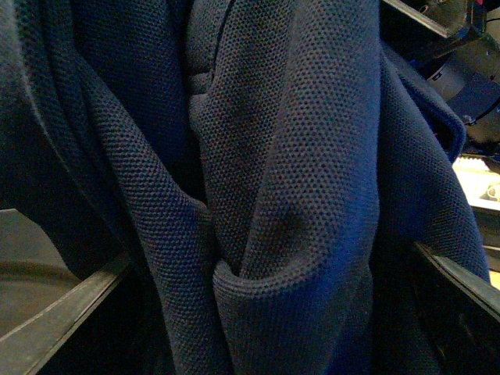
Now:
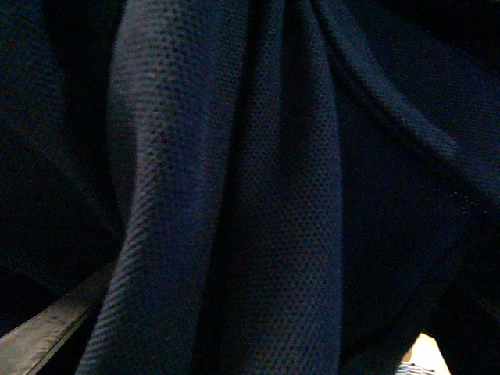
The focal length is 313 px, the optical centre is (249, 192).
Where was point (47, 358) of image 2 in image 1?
on the gripper
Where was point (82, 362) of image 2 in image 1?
on the gripper
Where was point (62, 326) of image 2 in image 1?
on the gripper
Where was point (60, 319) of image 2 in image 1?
on the gripper
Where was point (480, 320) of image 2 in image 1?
on the gripper
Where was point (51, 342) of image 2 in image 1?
on the gripper
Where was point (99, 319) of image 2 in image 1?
on the gripper
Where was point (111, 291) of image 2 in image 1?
on the gripper
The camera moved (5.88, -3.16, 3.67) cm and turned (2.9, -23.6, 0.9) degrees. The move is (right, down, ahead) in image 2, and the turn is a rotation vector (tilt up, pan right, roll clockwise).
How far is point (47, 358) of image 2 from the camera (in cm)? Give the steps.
Match in image 1: it moves with the camera, so can't triangulate
Estimated depth ≈ 5.5 cm
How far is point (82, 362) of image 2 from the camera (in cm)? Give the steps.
Match in image 1: it moves with the camera, so can't triangulate
Estimated depth ≈ 6.0 cm
